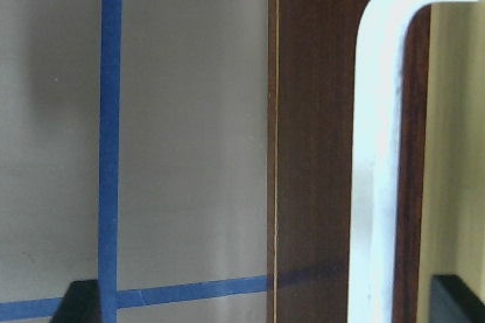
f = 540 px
Direction to move the gripper sideways, toward the white bent bar handle near (375, 164): right.
The vertical direction in the image that takes the gripper toward the white bent bar handle near (375, 164) is up.
